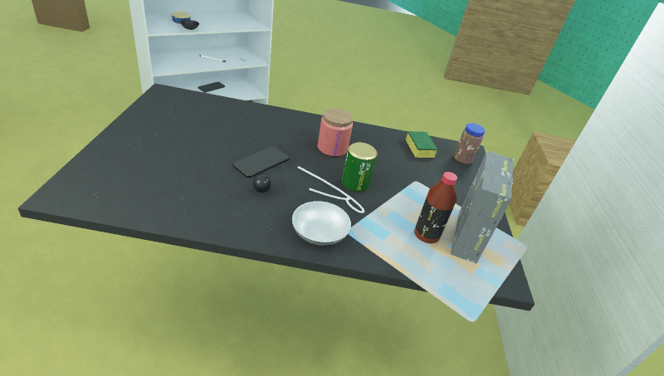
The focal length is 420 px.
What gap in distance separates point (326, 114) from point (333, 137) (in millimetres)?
64

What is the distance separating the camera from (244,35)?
8.004 ft

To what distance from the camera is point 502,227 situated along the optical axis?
106.2cm

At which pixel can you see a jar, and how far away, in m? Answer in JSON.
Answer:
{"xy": [469, 144], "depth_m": 1.225}

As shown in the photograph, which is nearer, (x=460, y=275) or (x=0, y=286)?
(x=460, y=275)

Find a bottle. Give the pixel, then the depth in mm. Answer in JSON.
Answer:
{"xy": [436, 209], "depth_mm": 913}

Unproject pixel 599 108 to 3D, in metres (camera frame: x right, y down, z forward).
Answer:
(0.807, -0.240, 1.252)

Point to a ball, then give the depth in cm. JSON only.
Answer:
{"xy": [261, 183], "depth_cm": 100.3}

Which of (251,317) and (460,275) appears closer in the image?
(460,275)

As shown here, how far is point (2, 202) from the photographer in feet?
5.815

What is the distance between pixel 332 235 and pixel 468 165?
556 millimetres

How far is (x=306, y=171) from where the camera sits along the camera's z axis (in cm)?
111.9

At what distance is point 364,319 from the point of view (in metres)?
1.578

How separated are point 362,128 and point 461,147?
31.5cm

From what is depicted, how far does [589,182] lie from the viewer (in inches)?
48.52

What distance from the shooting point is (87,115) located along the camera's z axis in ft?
7.734

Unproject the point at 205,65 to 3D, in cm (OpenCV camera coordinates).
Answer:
(-65.4, -63.5, 217.8)

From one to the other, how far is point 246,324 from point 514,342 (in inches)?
37.97

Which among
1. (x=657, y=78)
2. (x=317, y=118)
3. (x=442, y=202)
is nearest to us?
(x=442, y=202)

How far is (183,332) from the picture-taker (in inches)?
56.39
